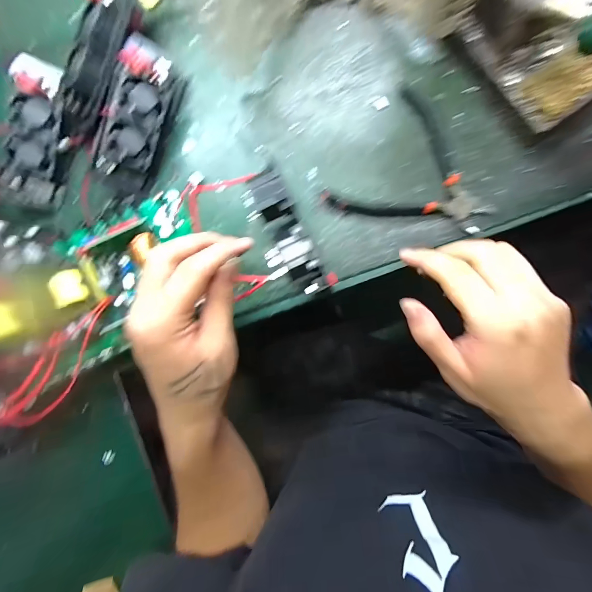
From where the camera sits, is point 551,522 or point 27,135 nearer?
point 551,522

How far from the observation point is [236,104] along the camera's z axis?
302 mm

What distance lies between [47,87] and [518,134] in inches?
18.22

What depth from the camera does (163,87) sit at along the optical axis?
283 mm

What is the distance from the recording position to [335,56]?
28.8cm

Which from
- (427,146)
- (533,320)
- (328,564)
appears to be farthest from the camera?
(427,146)

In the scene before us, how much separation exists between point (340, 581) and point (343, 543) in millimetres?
27

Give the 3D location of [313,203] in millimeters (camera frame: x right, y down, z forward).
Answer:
(18, -92, 288)

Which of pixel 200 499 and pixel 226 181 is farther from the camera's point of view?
pixel 226 181

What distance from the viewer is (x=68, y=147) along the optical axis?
309mm

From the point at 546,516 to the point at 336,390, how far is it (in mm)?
262

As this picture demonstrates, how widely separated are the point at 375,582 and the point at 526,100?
39.1 centimetres

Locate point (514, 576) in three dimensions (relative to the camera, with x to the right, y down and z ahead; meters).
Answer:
(0.140, 0.180, 0.185)

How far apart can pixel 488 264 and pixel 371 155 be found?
0.507 ft

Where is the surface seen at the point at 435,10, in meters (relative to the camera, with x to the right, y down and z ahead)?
(0.121, -0.247, 0.250)

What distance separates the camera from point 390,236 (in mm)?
282

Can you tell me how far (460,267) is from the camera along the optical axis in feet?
0.65

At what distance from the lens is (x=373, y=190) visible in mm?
281

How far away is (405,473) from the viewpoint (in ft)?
0.94

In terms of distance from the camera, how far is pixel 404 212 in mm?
277

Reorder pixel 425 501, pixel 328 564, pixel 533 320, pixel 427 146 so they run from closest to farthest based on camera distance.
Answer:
pixel 533 320
pixel 328 564
pixel 425 501
pixel 427 146

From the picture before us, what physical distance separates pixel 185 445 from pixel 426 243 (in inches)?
10.61
